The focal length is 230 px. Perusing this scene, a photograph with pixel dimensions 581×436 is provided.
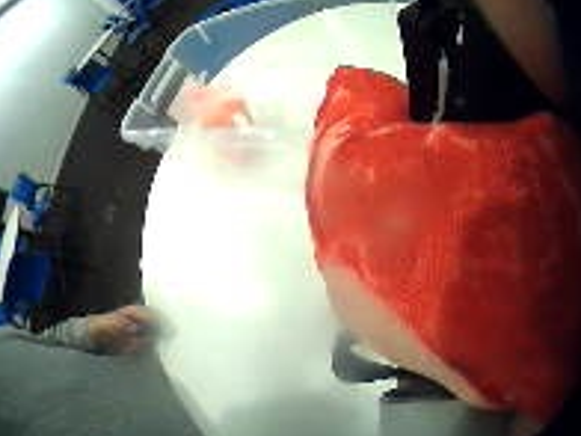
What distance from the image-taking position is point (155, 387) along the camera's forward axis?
26.9 centimetres

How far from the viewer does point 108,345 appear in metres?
0.289

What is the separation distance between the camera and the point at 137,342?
323 mm

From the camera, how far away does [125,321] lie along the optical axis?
30.0 cm

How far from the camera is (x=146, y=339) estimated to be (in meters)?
0.329
